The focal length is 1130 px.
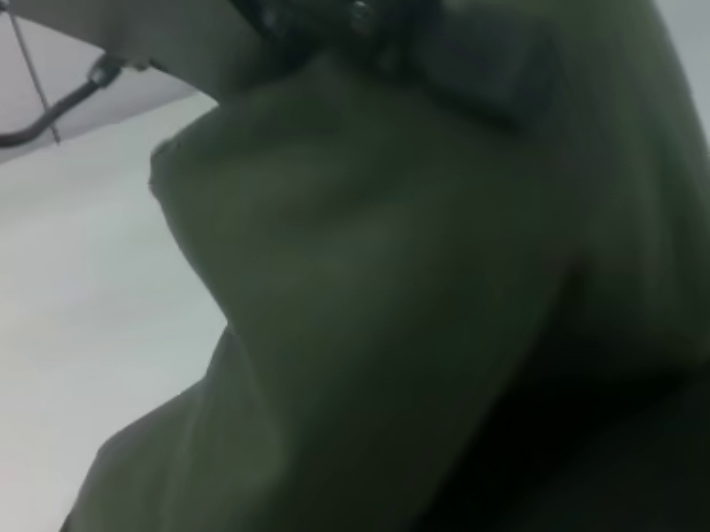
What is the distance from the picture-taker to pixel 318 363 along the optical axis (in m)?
0.27

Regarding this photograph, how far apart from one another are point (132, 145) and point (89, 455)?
16.14 inches

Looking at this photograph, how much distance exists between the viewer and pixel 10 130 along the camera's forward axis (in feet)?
2.76

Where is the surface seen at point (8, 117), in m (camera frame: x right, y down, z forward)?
(-0.247, -0.107, 0.839)

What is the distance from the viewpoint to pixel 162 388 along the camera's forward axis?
1.493ft

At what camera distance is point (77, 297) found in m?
0.56

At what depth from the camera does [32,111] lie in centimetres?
84.7

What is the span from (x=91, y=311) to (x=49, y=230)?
141 mm

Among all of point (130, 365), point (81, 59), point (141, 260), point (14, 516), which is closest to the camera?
point (14, 516)

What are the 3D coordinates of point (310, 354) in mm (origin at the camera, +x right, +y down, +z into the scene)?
(-10, 21, 273)

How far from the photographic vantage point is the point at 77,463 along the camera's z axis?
41.8cm

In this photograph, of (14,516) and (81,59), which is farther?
(81,59)

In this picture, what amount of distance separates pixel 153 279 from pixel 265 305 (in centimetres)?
29.6

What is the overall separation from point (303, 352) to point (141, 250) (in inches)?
13.58

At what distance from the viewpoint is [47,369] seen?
0.50 meters

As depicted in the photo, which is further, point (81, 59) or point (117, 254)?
point (81, 59)

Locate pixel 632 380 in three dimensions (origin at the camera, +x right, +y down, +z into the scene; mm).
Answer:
(89, 37, 360)

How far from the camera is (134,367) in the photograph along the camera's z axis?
0.48 metres

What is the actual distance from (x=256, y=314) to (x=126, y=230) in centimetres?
37.5

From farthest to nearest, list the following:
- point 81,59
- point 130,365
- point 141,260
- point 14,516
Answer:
1. point 81,59
2. point 141,260
3. point 130,365
4. point 14,516

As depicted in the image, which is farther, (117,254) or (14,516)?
(117,254)

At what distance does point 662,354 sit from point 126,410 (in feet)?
0.68

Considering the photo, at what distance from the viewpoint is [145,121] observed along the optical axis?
859mm
